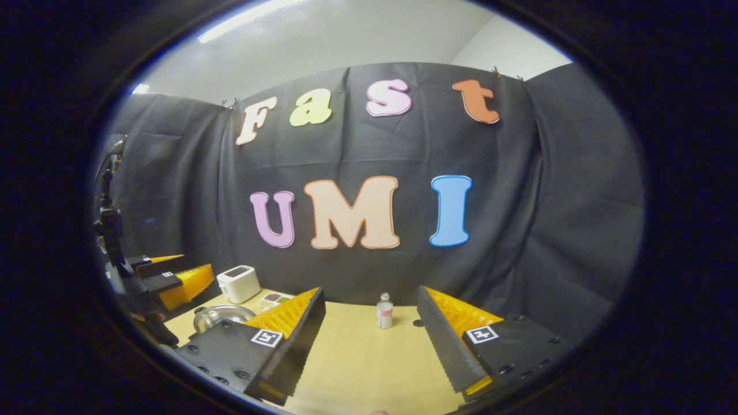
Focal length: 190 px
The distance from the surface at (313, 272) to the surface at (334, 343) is 38.3 cm.
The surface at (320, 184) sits 71.4 cm from the camera.
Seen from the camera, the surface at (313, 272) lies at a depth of 78.1 cm.
